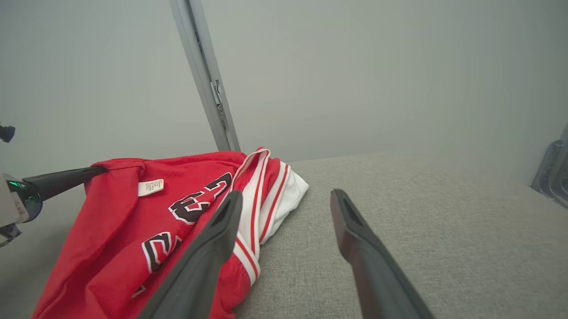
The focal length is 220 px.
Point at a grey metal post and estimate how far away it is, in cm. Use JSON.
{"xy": [188, 11], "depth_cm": 51.9}
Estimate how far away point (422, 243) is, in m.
0.205
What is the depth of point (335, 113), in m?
0.615
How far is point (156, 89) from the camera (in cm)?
60.1
